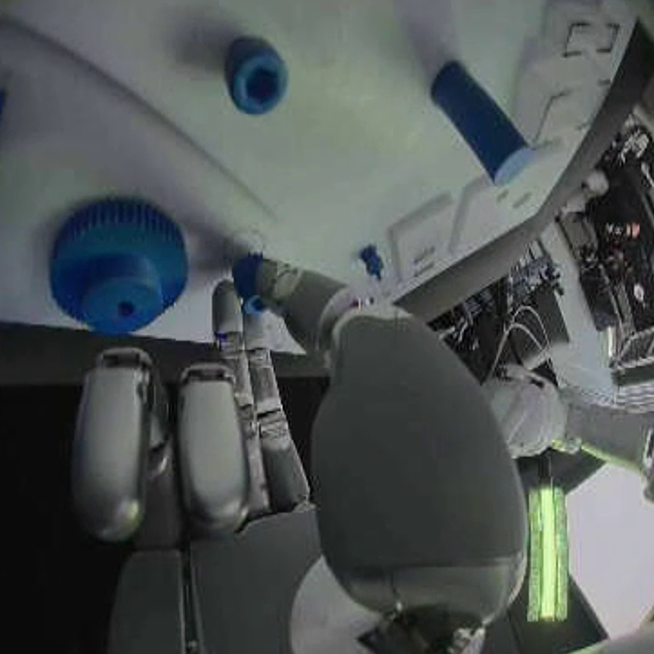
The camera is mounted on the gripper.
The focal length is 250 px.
Prompt: Which is the more faraway one, the blue gear at [118, 265] or pixel [410, 303]?
Response: Pixel [410, 303].

Prompt: Distance of pixel [372, 115] relative to the blue gear at [118, 265]?
Response: 10.9 centimeters.

Prompt: Check whether the distance from the camera to pixel [502, 212] exceeds 38 centimeters. (yes/no)
Response: No.

Prompt: Work out how far pixel [390, 267] is from the camera's viewpoint.
Response: 24.2 centimeters.

